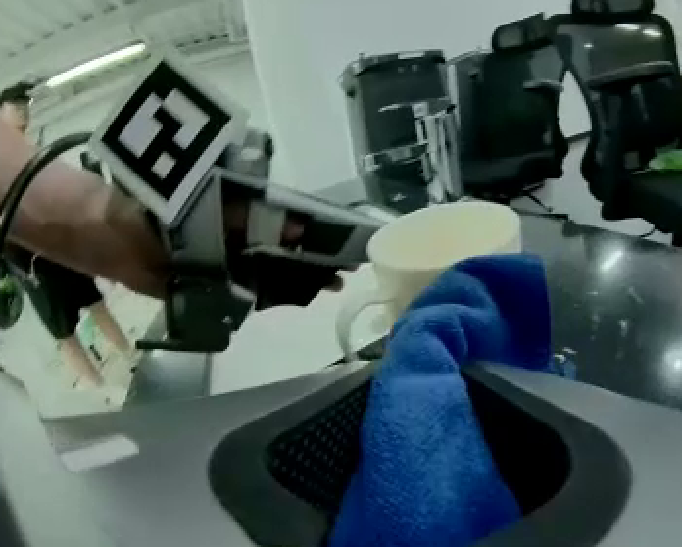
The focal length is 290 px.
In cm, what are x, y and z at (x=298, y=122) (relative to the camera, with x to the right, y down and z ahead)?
(-19.2, -59.1, 111.7)

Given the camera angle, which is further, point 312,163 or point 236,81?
point 236,81

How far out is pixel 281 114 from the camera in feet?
3.551

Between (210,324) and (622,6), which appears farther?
(622,6)

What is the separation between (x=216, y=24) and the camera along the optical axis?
123.12 inches

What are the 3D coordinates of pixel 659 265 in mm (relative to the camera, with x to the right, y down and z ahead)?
(261, 6, 158)

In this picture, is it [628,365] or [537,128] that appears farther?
[537,128]

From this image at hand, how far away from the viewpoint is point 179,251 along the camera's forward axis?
14.6 centimetres

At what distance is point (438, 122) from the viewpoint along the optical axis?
0.376 meters

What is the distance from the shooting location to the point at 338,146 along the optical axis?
120.6 cm

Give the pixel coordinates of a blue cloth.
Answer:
(432, 467)

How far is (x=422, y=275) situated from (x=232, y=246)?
11.2cm

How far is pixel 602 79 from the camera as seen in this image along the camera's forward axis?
13.86 inches

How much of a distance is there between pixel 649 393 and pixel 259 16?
1.397 metres

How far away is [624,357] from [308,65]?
4.289 feet

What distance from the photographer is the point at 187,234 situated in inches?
5.62

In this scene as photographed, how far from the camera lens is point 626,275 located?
0.563 feet

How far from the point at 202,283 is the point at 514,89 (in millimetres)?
1597

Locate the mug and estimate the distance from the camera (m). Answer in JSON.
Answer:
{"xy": [436, 238], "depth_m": 0.164}
